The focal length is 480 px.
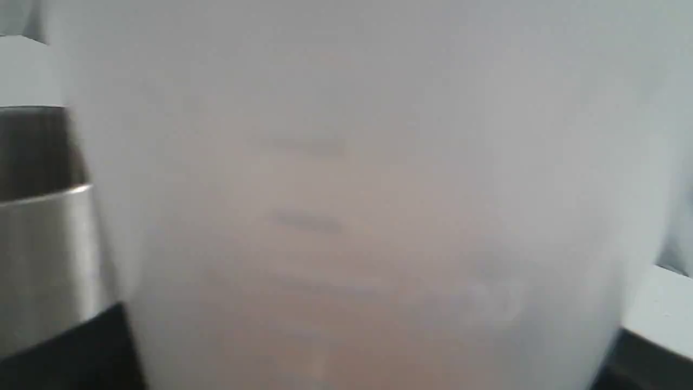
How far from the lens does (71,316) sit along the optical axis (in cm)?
17.4

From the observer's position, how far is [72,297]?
17.2 cm

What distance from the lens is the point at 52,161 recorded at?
202 millimetres

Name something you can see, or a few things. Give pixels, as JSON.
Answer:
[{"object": "bottle", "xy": [352, 190]}]

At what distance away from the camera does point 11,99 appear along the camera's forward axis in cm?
50.3

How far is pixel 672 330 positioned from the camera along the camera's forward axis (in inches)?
13.38

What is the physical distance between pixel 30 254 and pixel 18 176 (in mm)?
57

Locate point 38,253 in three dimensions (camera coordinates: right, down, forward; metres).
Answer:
(-0.101, 0.023, 0.159)

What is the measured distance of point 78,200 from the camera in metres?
0.165

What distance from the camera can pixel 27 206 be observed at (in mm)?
152

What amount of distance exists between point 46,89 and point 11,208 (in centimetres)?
47.8

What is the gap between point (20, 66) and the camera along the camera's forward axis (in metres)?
0.600

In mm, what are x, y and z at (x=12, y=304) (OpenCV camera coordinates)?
(-110, 40, 160)
